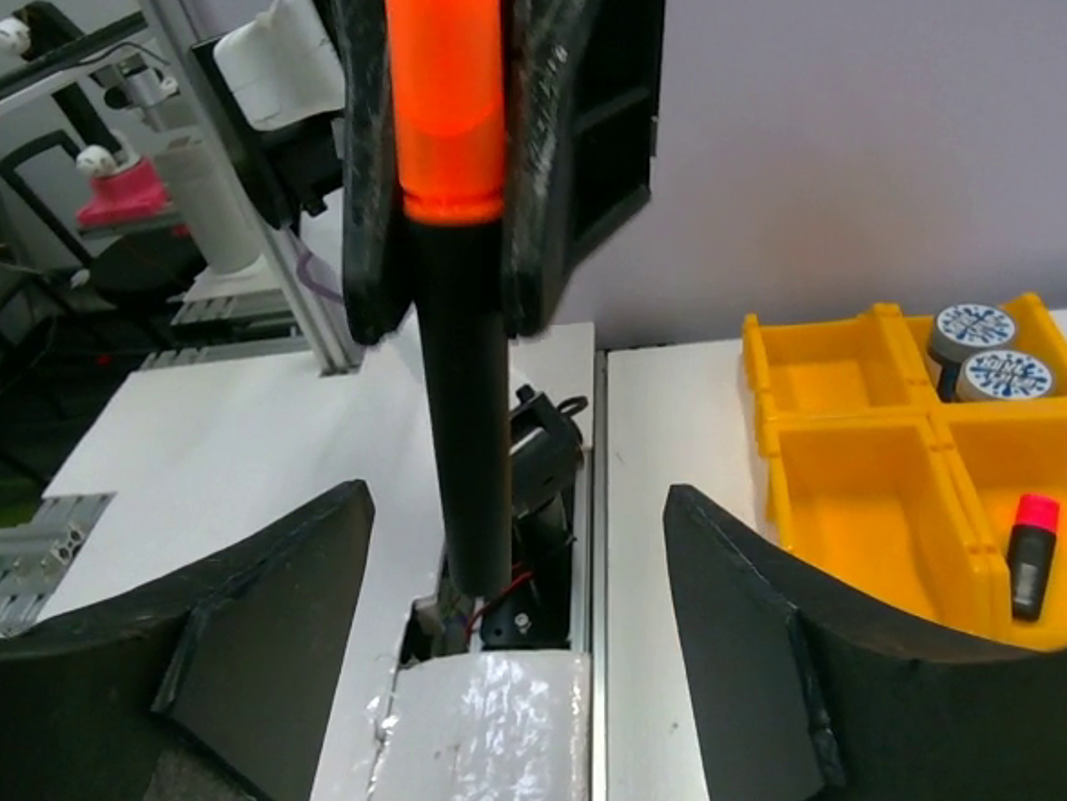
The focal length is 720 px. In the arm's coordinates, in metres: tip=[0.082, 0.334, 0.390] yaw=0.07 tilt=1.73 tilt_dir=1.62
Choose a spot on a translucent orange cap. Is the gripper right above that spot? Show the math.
Translucent orange cap: pixel (443, 17)
Going straight down, the gripper lands at: (513, 498)
Error right in the image ~ 0.008 m (measured in the arm's xy plane; from this camera angle, the point appears left of the landing spot)
Error up in the image ~ 0.003 m
Image right, in the arm's axes = (cos(yaw), sin(yaw)) = (cos(0.07), sin(0.07)) = (0.998, 0.070)
Image up, in the arm's axes = (-sin(yaw), cos(yaw)) = (-0.070, 0.998)
Move = error right * image right + error up * image up = 0.008 * (0.998, 0.070) + 0.003 * (-0.070, 0.998) = (0.008, 0.004) m
Goal = tip + move = (0.082, 0.334) + (0.008, 0.004) = (0.090, 0.338) m
Length of the move = sqrt(0.008**2 + 0.004**2) = 0.009 m
Lined up (within 0.02 m)? 0.009 < 0.02, so yes
